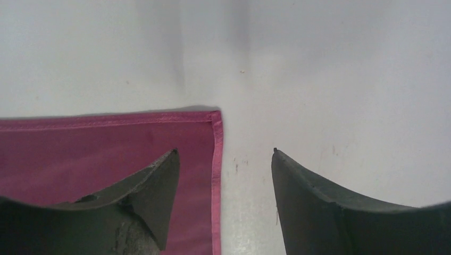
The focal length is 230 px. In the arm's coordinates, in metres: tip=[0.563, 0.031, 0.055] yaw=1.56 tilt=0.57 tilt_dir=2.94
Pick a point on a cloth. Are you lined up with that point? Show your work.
Cloth: at (68, 156)
Where the gripper would land: (219, 133)
Offset right in the picture ≈ -0.116 m
Offset up in the picture ≈ -0.013 m
Picture right, in the arm's axes = (cos(yaw), sin(yaw)) = (cos(1.56), sin(1.56)) = (0.011, 1.000)
Picture up, in the arm's axes = (-sin(yaw), cos(yaw)) = (-1.000, 0.011)
Move = offset right * picture right + offset up * picture up = -0.116 * (0.011, 1.000) + (-0.013) * (-1.000, 0.011) = (0.012, -0.116) m
Goal = tip + move = (0.563, 0.031) + (0.012, -0.116) = (0.575, -0.085) m
Length of the move = sqrt(0.012^2 + (-0.116)^2) = 0.117 m
Lined up (within 0.02 m)? 0.117 >= 0.02, so no
